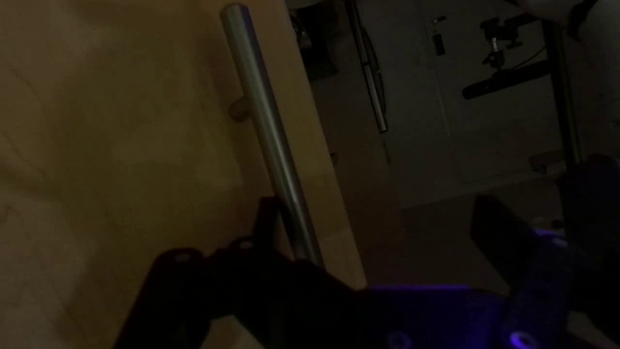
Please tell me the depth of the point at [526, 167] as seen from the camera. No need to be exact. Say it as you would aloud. three hundred sixteen centimetres
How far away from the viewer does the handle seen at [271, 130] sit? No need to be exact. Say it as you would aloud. fifteen centimetres
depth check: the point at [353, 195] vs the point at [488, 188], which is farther the point at [488, 188]
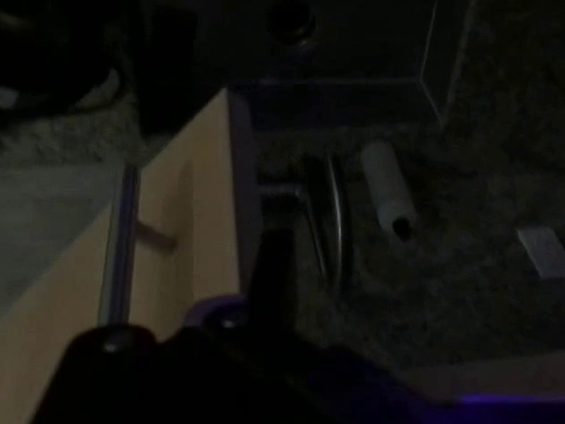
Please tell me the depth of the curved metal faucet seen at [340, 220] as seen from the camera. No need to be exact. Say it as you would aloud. eighty-four centimetres
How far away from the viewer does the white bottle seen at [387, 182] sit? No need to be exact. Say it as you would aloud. one hundred eight centimetres
